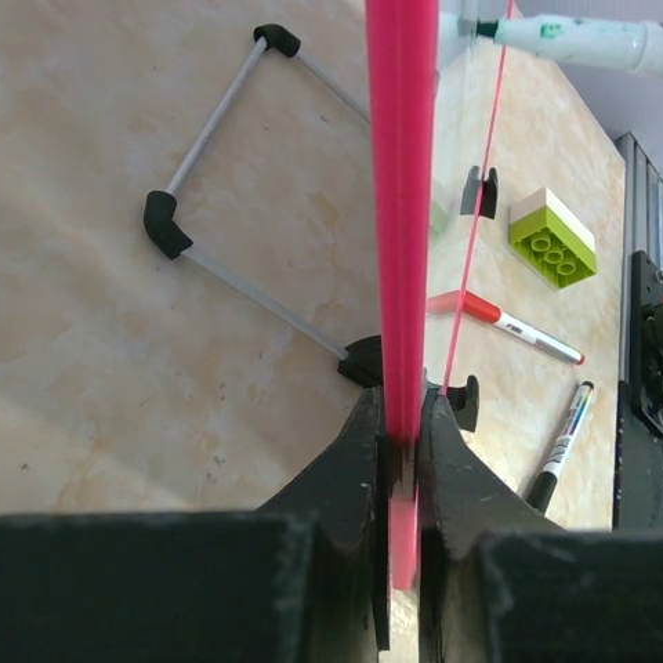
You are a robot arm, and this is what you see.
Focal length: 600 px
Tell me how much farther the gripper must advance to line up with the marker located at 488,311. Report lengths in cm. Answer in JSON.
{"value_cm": 15.7}
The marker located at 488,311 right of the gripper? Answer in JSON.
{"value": true}
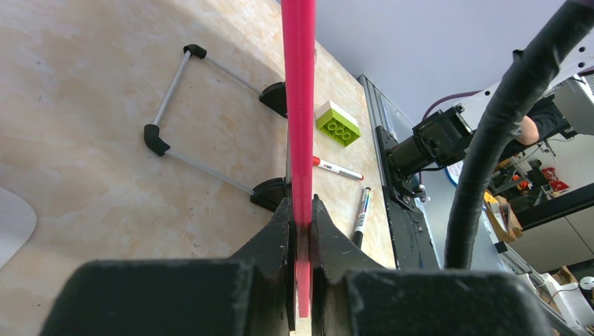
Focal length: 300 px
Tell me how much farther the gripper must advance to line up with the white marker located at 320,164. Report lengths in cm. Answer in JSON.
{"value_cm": 16.9}
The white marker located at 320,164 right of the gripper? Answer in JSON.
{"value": true}
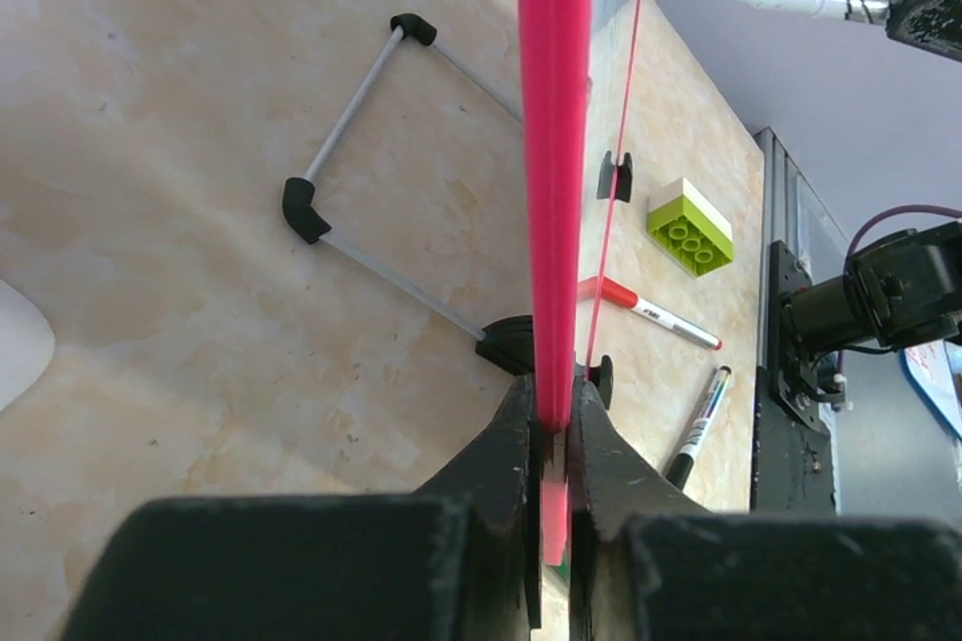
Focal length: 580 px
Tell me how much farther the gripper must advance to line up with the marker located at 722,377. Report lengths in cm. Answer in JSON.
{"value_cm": 15.1}
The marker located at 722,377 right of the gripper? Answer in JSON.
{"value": true}
